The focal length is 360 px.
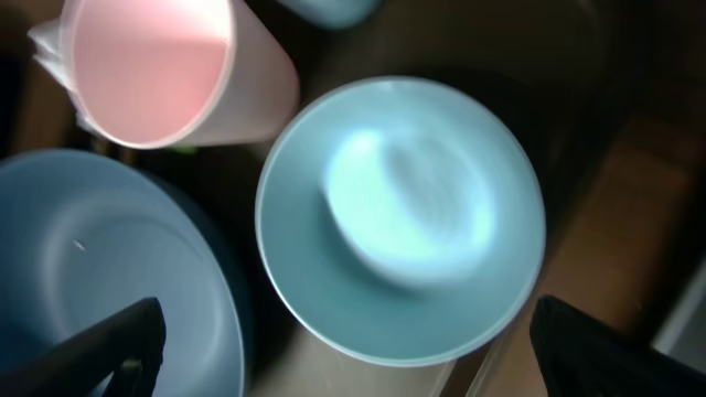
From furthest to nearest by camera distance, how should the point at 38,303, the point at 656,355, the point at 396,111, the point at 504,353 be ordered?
the point at 38,303 → the point at 504,353 → the point at 396,111 → the point at 656,355

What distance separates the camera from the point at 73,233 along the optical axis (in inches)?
9.27

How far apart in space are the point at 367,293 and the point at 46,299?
0.760ft

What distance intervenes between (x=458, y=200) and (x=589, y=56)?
0.297ft

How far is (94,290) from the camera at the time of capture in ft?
0.811

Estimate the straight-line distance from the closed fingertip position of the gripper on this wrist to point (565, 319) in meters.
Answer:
0.051

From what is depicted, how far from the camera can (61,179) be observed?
20.2cm

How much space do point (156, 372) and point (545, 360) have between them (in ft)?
0.317

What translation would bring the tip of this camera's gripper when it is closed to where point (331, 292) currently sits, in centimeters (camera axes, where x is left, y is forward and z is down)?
(0.9, 8.5, 1.3)

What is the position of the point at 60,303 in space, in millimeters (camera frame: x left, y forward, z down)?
(207, 254, 77)

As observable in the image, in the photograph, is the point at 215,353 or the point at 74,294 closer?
the point at 215,353

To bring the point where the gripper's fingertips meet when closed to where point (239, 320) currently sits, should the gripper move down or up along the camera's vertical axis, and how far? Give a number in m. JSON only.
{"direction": "down", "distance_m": 0.025}

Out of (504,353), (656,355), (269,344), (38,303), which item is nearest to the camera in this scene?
(656,355)

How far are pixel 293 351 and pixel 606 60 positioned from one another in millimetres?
225

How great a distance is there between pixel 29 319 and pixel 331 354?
0.214 m

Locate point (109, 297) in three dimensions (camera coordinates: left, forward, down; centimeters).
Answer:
(16.5, 24.5, 6.9)

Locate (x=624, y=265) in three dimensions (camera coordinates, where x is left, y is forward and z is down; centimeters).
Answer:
(-13.3, 17.1, 3.3)

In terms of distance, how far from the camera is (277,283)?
161 mm

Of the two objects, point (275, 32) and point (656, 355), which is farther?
point (275, 32)

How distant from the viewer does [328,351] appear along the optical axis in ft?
0.686

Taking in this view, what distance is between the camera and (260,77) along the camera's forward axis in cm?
14.8

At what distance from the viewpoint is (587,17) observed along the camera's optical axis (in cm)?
16.7

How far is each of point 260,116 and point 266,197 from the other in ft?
0.127

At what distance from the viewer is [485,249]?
0.179m

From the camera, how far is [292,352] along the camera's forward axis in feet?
0.704

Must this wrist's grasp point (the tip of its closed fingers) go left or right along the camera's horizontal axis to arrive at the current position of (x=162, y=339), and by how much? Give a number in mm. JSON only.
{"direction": "left", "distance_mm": 49}

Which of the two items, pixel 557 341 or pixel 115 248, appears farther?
pixel 115 248
